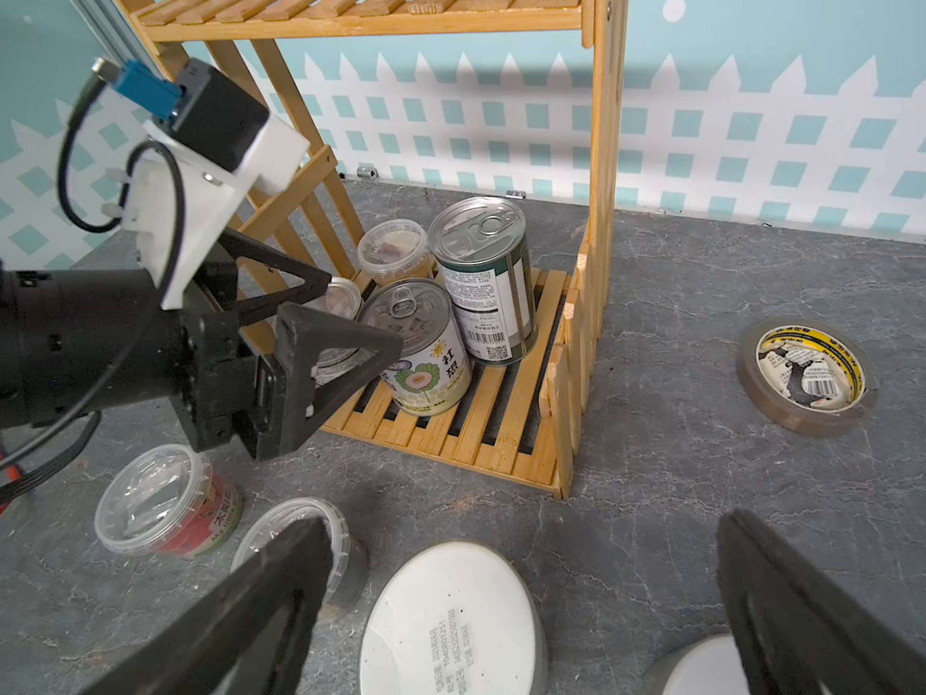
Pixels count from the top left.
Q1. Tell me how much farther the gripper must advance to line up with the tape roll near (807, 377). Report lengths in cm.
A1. 23.1 centimetres.

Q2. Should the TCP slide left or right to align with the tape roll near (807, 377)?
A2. Right.

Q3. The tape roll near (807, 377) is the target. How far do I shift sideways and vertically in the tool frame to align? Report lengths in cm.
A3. 24.1 centimetres right, 11.4 centimetres down.

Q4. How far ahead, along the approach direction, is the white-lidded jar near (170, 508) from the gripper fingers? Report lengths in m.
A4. 0.138 metres.

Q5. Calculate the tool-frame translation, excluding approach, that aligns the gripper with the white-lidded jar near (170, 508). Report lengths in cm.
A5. 24.8 centimetres left, 15.6 centimetres down.

